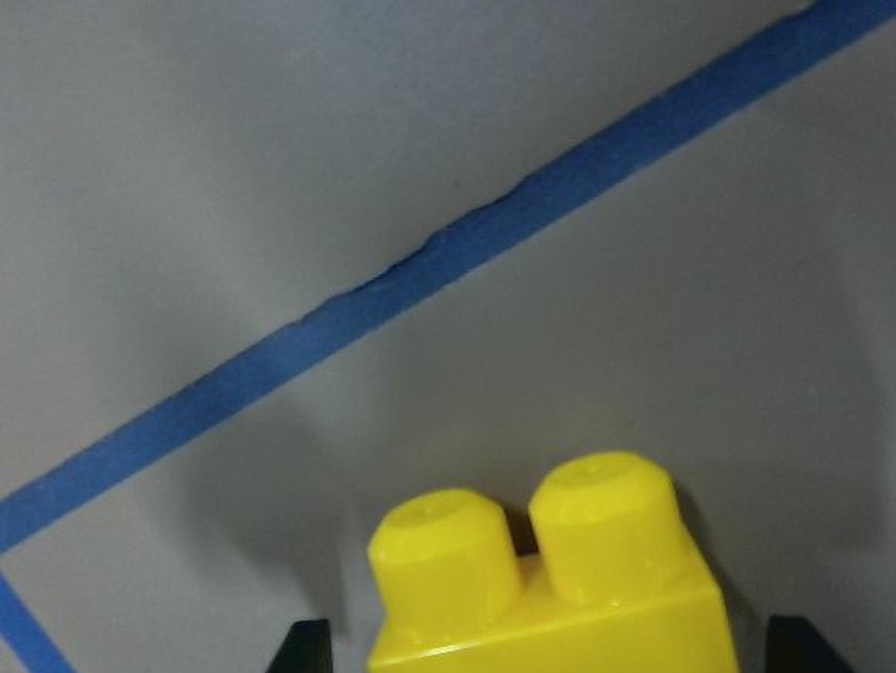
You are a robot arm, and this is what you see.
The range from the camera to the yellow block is 0.119 m.
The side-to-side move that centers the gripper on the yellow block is 0.004 m right.
